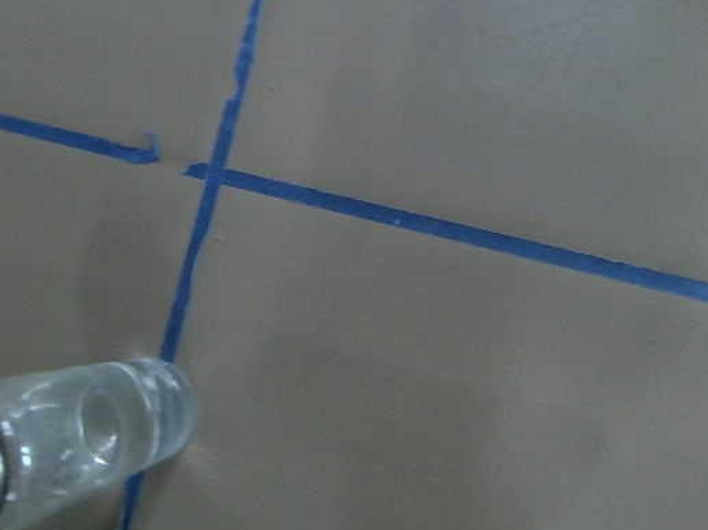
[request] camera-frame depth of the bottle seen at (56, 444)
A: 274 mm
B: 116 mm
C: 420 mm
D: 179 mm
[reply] A
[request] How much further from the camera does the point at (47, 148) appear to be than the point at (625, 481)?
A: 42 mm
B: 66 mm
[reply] B
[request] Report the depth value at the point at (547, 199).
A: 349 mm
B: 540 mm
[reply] A
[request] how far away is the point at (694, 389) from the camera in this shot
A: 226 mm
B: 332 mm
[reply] B
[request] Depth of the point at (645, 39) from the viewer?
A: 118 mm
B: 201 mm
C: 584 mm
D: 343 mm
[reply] D
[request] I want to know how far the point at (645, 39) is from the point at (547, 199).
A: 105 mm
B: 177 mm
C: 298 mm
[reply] A
